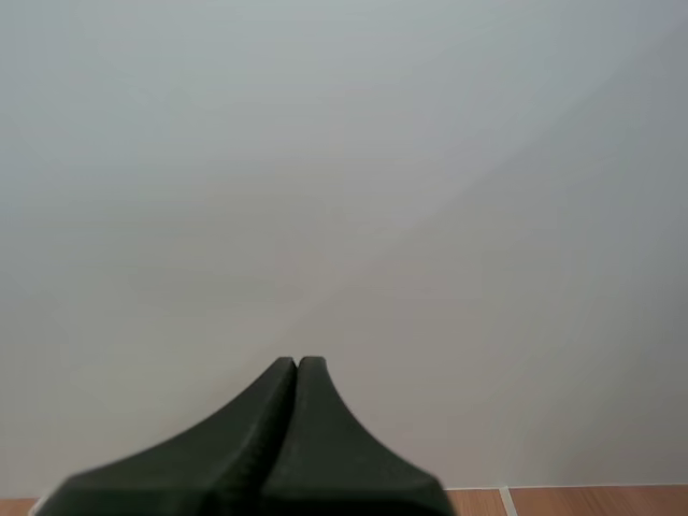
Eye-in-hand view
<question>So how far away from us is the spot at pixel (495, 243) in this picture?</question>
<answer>0.385 m</answer>
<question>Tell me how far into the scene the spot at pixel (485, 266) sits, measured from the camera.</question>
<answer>0.395 m</answer>
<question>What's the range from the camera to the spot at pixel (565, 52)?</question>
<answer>0.317 m</answer>
